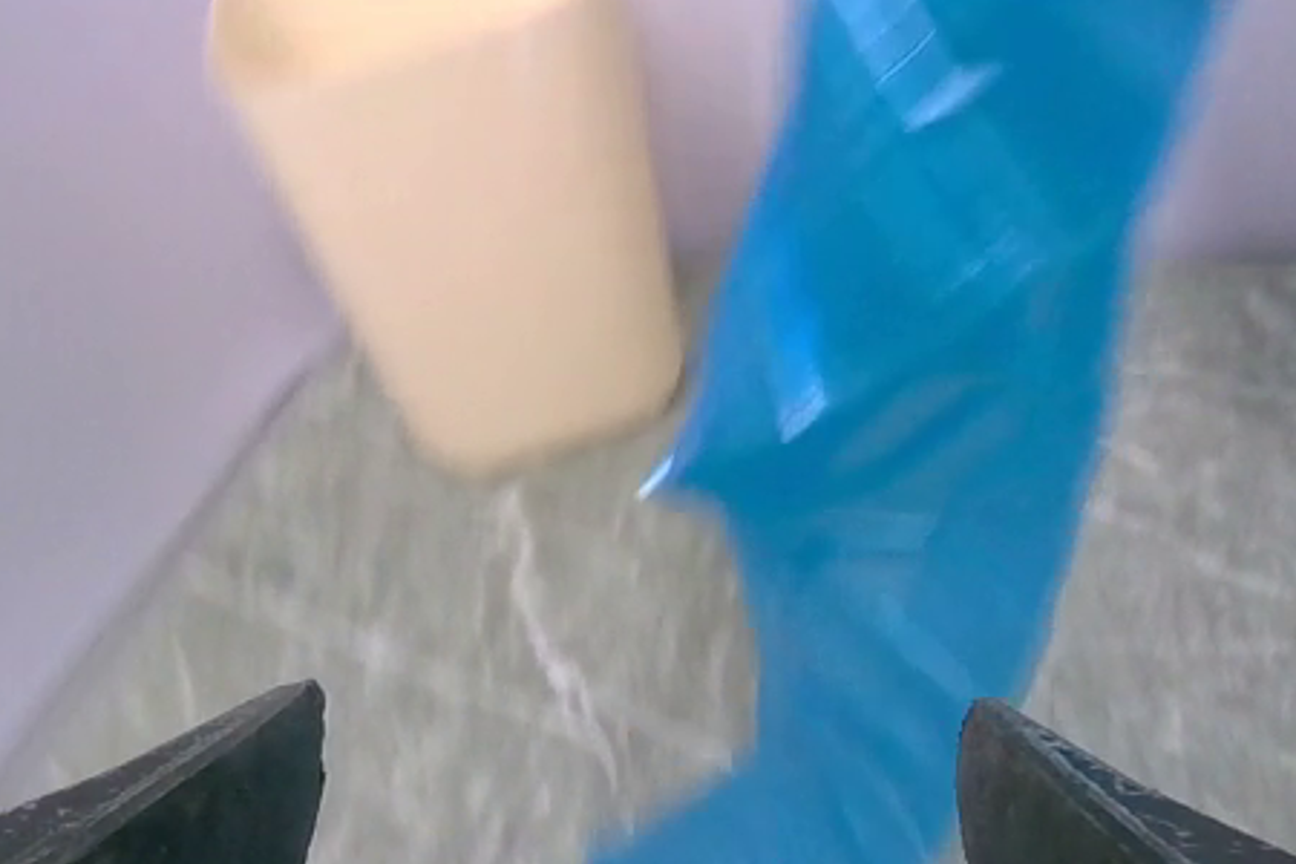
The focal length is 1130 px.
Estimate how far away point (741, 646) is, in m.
0.587
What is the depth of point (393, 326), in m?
0.620
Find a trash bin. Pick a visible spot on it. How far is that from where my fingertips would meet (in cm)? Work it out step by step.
Where the fingertips would meet: pixel (636, 723), depth ≈ 14.9 cm
Trash bin: pixel (427, 70), depth ≈ 51.0 cm
Ahead = object depth - fingertip depth = 51.0 - 14.9 = 36.1 cm
Right of the fingertips ≈ -11.0 cm
Down from the fingertips ≈ -25.4 cm
Total distance = √(ahead² + right² + down²) = √(36.1² + (-11.0)² + (-25.4)²) = 45.5 cm
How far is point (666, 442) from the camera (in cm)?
70.1
